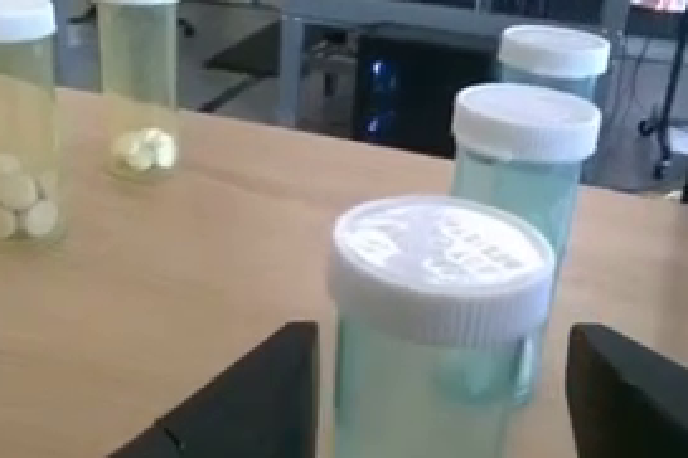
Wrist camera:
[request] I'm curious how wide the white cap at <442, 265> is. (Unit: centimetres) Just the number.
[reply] 2.5
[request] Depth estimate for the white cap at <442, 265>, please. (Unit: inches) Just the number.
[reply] 3.7
